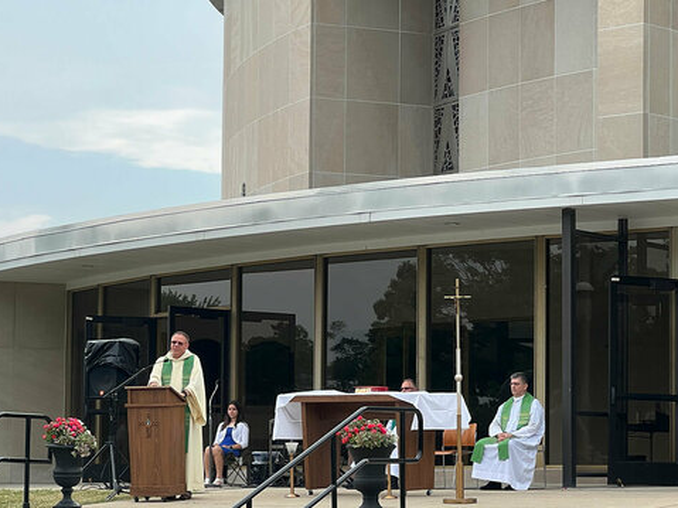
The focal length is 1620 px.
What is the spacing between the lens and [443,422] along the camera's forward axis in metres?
15.3

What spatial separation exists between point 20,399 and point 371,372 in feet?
23.4

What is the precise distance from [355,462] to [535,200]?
5.09 metres

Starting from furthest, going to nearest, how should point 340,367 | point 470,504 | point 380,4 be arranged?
point 380,4, point 340,367, point 470,504

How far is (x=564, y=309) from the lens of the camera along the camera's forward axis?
17.5 m

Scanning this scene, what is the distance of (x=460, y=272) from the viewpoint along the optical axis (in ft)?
64.3

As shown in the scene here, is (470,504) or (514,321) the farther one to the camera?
(514,321)

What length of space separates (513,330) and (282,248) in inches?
139

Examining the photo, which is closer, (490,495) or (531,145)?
(490,495)

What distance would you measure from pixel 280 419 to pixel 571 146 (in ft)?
24.6

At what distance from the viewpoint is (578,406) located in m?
17.5

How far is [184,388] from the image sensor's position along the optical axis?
50.3ft

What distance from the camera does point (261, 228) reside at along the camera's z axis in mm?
19301

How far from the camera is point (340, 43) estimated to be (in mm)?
24453

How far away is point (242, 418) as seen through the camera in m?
21.5

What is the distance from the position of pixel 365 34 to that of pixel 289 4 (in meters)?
1.31

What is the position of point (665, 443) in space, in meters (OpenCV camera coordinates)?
(3.52, 2.04, 17.41)

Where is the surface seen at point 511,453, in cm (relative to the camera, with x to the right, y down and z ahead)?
(181, 209, 1695)

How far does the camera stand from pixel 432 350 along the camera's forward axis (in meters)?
19.8

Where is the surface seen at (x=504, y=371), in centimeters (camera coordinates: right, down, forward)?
(197, 140, 1921)

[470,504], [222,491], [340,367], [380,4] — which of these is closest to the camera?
[470,504]

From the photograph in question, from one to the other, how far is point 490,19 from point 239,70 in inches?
201

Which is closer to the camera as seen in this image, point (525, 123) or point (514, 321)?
point (514, 321)
